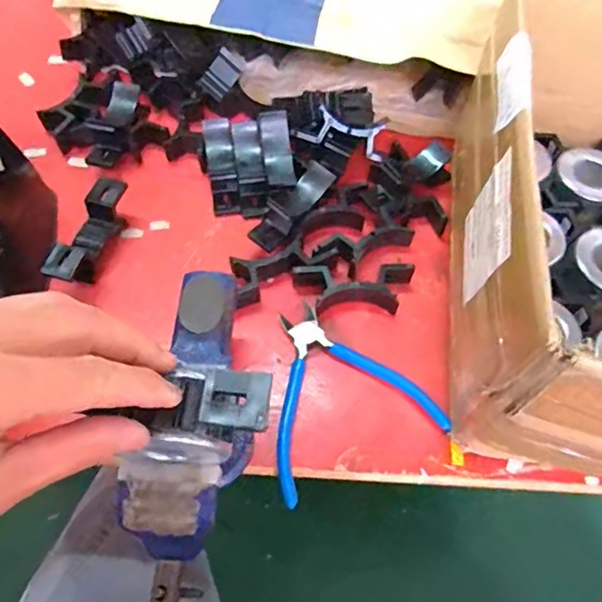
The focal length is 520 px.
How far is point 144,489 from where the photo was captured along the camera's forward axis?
27.8 centimetres

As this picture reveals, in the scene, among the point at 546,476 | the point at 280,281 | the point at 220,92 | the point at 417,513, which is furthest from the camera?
the point at 417,513

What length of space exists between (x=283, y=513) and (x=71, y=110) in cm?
109.5

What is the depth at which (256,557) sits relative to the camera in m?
1.285

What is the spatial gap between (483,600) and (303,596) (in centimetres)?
41.9

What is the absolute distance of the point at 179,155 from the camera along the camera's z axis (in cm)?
51.5

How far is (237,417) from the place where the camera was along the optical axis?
0.219m

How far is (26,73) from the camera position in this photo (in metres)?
0.577

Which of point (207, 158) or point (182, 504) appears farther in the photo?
point (207, 158)

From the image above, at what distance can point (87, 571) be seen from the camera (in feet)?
1.514

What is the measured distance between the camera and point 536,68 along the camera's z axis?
433 millimetres

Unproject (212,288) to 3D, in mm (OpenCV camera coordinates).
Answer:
(-60, -8, 354)

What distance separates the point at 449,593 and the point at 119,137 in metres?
1.159

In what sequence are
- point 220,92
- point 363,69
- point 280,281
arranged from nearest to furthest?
1. point 280,281
2. point 220,92
3. point 363,69

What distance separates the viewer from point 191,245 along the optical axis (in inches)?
18.60

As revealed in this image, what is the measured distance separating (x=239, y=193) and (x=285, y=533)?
105.7cm

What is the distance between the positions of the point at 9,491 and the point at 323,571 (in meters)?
1.229

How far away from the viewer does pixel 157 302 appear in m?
0.439

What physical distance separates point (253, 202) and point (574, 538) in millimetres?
1055

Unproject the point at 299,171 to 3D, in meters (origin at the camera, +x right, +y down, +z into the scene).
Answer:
(-0.001, -0.116, 0.468)

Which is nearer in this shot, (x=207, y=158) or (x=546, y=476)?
(x=546, y=476)

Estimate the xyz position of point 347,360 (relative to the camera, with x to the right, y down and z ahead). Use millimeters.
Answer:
(36, 46, 404)
